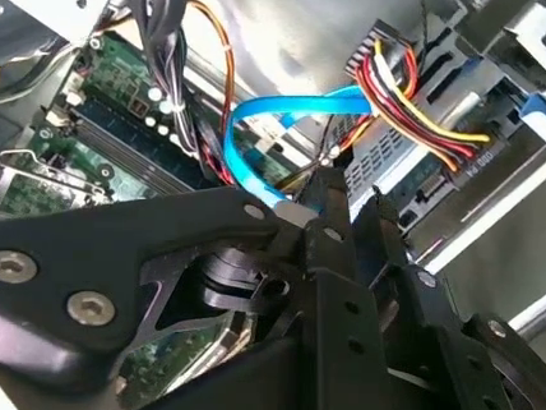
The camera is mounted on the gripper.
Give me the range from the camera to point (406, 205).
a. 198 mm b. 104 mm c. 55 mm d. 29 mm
a.
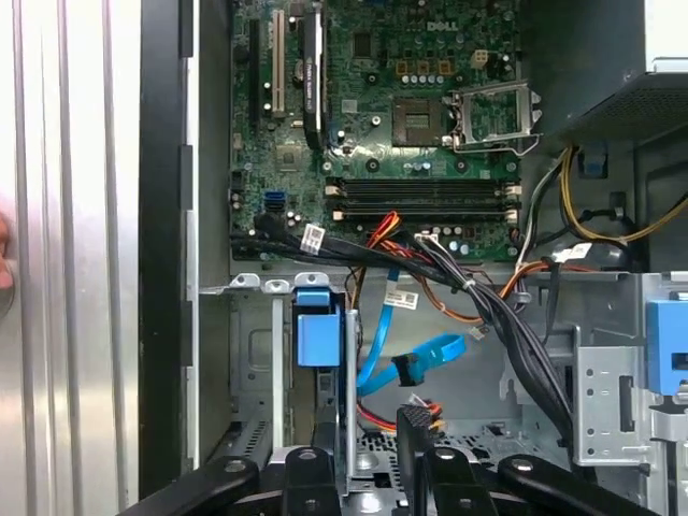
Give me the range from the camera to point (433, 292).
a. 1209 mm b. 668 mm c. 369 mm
c.
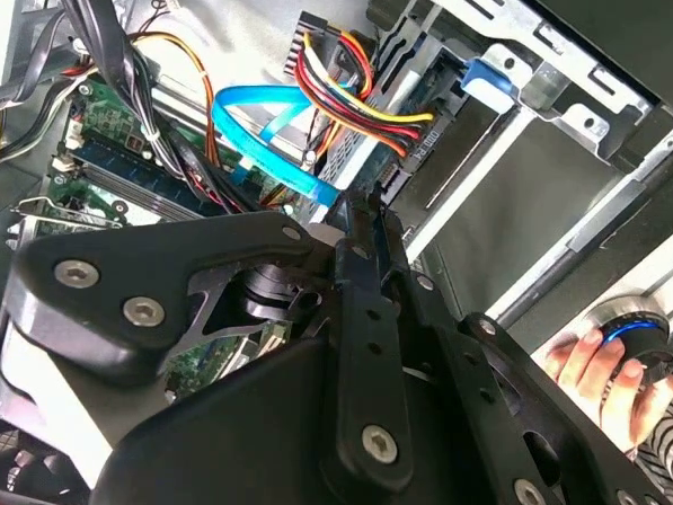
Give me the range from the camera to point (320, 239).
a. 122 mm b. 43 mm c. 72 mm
a.
